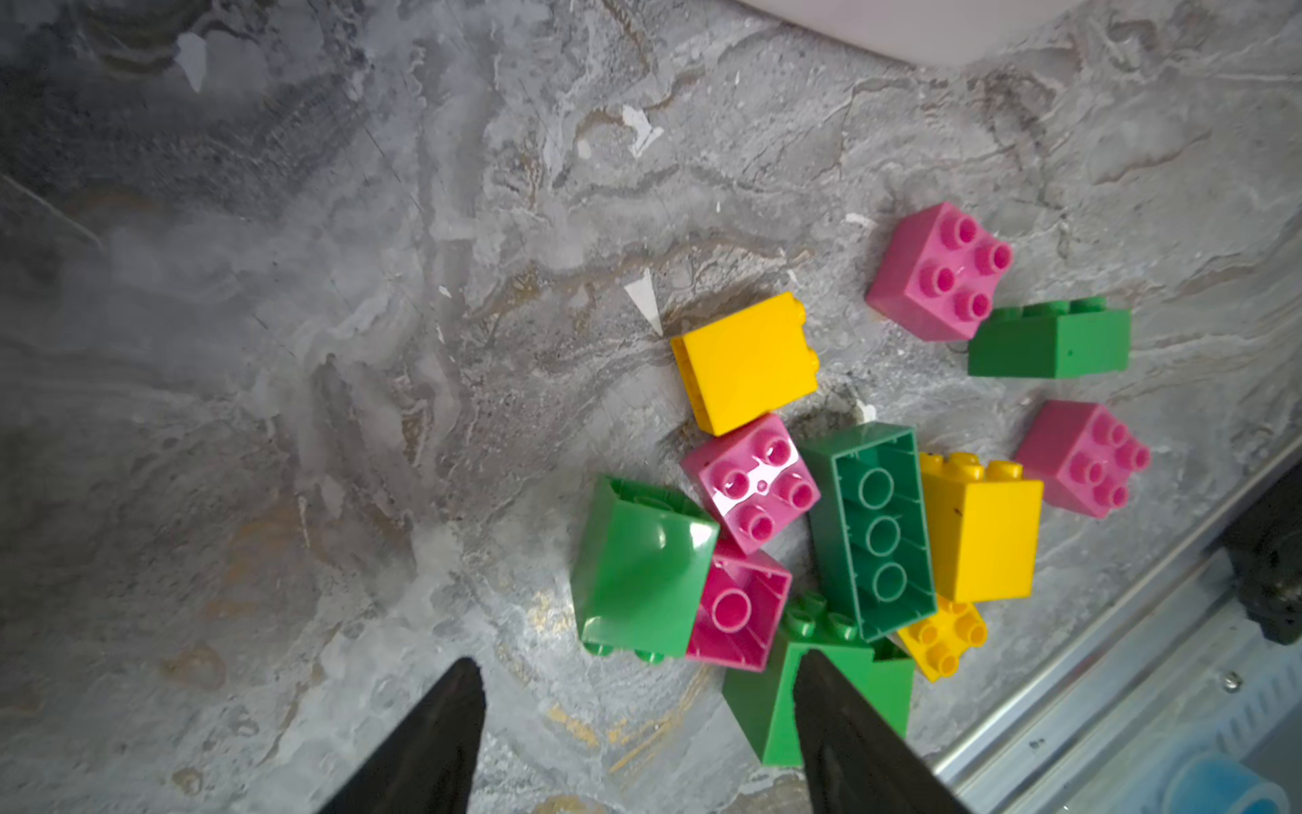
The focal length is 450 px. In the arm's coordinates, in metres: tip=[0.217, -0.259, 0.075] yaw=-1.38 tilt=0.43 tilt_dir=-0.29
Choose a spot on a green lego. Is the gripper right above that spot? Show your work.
Green lego: pixel (638, 564)
Going straight down, the gripper lands at: (607, 607)
Offset right in the image ≈ 0.008 m
Offset up in the image ≈ 0.011 m
Image right, in the arm's axes = (cos(yaw), sin(yaw)) = (cos(-1.38), sin(-1.38)) = (0.190, -0.982)
Image up, in the arm's axes = (-sin(yaw), cos(yaw)) = (0.982, 0.190)
Move = offset right * image right + offset up * image up = 0.008 * (0.190, -0.982) + 0.011 * (0.982, 0.190) = (0.012, -0.006) m
Goal = tip + move = (0.217, -0.259) + (0.012, -0.006) = (0.229, -0.265) m
Distance to move = sqrt(0.012^2 + (-0.006)^2) = 0.013 m
Lined up (within 0.02 m)? 0.013 < 0.02, so yes
